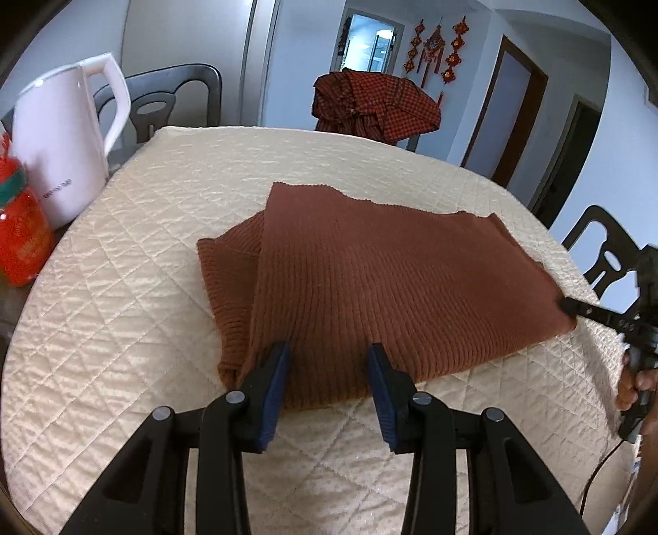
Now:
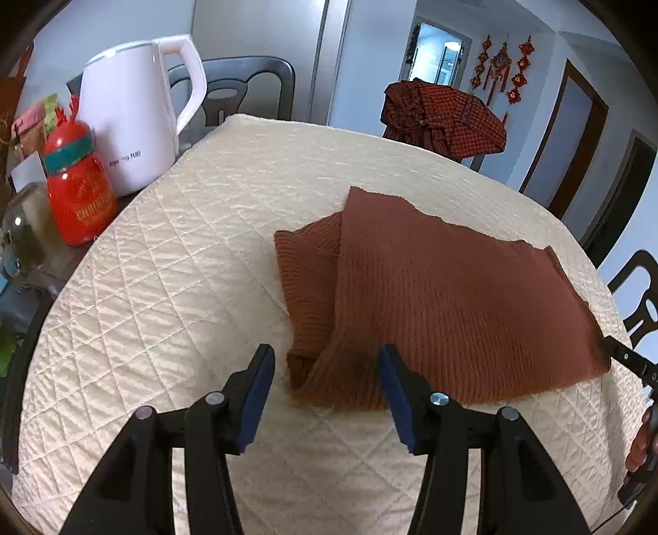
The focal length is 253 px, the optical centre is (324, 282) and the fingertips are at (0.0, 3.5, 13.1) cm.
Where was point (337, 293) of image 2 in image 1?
[256, 295]
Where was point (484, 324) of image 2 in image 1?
[428, 300]
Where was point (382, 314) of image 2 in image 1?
[306, 309]
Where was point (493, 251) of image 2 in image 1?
[432, 225]
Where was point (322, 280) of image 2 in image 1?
[244, 284]
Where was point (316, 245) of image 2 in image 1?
[238, 248]
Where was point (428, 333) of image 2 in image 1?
[361, 320]
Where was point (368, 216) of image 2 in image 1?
[291, 210]
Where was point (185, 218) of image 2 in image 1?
[116, 241]
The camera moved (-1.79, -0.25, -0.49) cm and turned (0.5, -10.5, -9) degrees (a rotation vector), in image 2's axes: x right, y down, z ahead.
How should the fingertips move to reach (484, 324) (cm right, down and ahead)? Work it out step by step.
Same point in image 1: (428, 300)
Lens distortion: too large to triangulate
Depth by eye ~ 14.8 cm
Right of the camera ~ 11.0 cm
Down from the camera ~ 2.9 cm
From the fingertips = (right, down, depth) - fingertips = (11.0, 2.9, 14.8) - (0.0, 3.5, 13.1) = (11.0, -0.6, 1.7) cm
Would closing now pinch that exact spot? no
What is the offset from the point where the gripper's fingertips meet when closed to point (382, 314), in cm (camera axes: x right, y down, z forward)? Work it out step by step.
Same point in image 1: (306, 309)
Lens distortion: small
Corrected for the turn = (306, 309) rotated by (-0.5, 10.5, 9) degrees = (348, 312)
Parallax in x = 348 - 382 = -34 px
Pixels from centre = 348 - 324 = 24 px
Depth = (focal length * move right - pixels from centre * move ahead) / parallax = (253 * (-1.79) - 24 * (-0.49)) / (-34) = (-452.87 - (-11.76)) / (-34) = -441.11 / (-34) = 13.0 cm
Right of the camera = (x - centre x) * depth / focal length = (382 - 324) * 13.0 / 253 = 3.0 cm
Down from the camera = (y - centre y) * depth / focal length = (314 - 282) * 13.0 / 253 = 1.6 cm
From the fingertips = (right, down, depth) - fingertips = (3.0, 1.6, 13.0) - (0.0, 3.5, 13.1) = (3.0, -1.9, -0.1) cm
Would closing now pinch that exact spot? maybe
